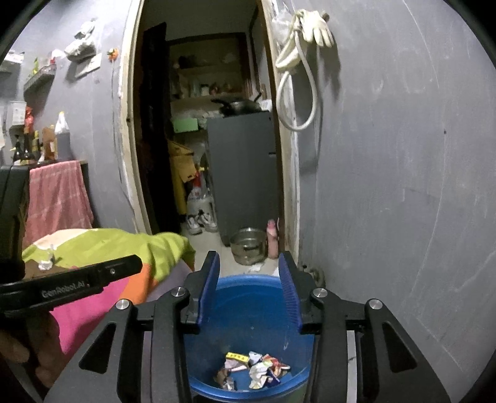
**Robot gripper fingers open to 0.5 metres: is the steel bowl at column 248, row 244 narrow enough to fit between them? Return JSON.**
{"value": true}

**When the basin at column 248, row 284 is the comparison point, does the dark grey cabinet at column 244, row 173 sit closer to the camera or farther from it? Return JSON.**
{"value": "farther"}

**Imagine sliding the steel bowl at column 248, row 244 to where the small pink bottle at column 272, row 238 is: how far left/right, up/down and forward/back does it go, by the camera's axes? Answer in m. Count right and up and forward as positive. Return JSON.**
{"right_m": 0.139, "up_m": 0.033, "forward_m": 0.004}

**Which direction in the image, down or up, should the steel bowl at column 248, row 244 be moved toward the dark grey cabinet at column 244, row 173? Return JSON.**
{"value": "up"}

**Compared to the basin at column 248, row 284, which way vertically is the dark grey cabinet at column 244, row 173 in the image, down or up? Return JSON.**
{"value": "up"}

